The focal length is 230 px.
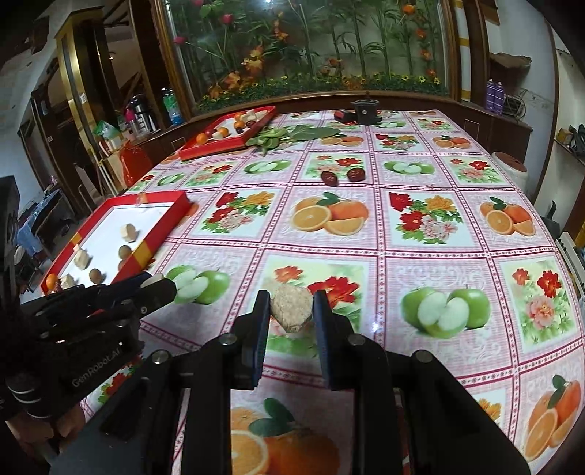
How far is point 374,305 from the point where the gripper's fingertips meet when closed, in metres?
0.060

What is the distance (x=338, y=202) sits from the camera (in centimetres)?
23.5

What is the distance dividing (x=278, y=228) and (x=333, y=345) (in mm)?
155

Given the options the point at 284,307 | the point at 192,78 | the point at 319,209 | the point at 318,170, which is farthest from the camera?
the point at 192,78

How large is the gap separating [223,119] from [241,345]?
686 millimetres

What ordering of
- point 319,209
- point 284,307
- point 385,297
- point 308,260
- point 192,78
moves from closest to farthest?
point 284,307 → point 385,297 → point 308,260 → point 319,209 → point 192,78

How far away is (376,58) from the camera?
80.2cm

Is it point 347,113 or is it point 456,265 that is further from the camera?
point 347,113

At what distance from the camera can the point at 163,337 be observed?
14.8cm

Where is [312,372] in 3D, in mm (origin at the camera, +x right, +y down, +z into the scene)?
(14, 79, 119)

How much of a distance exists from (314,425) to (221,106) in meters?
1.388

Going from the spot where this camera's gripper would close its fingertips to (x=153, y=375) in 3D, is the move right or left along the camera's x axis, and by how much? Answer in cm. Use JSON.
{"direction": "left", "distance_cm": 4.6}

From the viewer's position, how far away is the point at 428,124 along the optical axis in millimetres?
371

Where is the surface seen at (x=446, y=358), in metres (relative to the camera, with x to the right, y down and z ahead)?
(0.098, 0.074, 0.101)

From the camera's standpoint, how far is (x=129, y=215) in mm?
306

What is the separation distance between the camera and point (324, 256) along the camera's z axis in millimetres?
185

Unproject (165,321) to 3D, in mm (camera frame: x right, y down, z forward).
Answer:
(-104, 67, 159)

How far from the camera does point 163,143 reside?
114.7cm

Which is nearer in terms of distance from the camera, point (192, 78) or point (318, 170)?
point (318, 170)

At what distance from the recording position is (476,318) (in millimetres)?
111

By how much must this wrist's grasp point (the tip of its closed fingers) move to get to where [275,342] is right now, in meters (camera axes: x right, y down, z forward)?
(-0.010, 0.030, 0.008)

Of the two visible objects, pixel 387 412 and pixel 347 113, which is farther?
pixel 347 113

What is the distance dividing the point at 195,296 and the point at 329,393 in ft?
0.428

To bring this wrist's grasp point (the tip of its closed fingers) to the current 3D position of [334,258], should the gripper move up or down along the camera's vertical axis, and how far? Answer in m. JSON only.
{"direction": "up", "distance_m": 0.022}

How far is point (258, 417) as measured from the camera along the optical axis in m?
0.101

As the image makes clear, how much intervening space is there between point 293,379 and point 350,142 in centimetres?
36.1

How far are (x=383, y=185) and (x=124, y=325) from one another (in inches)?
10.86
